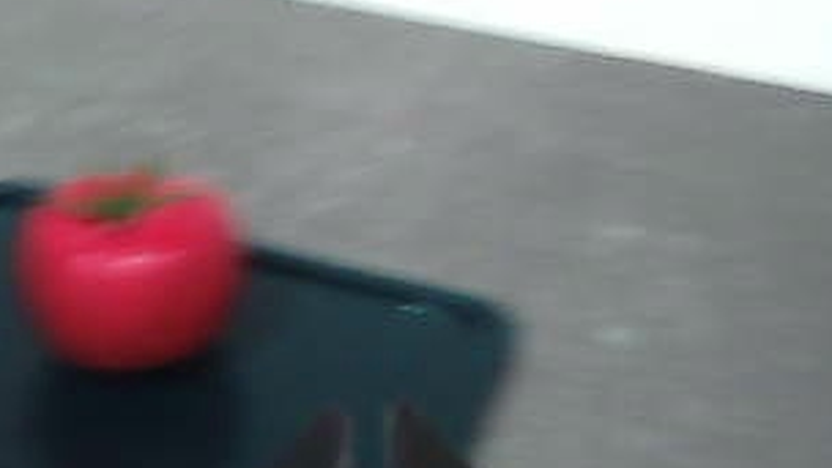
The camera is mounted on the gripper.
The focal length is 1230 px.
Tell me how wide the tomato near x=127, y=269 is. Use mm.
84 mm
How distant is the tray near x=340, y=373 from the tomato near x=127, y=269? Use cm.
9.6 cm
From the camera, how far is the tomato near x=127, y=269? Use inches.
17.4 in
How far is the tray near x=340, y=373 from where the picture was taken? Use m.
0.482 m
